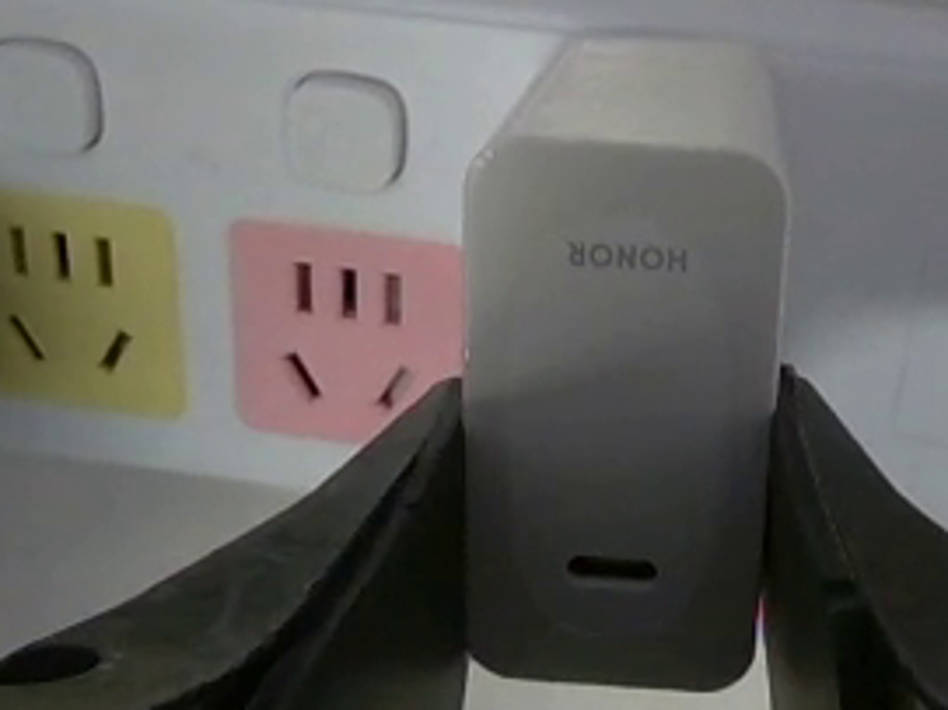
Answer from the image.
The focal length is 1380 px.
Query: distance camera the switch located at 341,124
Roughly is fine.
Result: 7 inches
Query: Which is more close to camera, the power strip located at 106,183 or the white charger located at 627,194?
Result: the white charger
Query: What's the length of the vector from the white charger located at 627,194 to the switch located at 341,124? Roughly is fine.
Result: 3 inches
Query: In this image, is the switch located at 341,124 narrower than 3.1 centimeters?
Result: yes
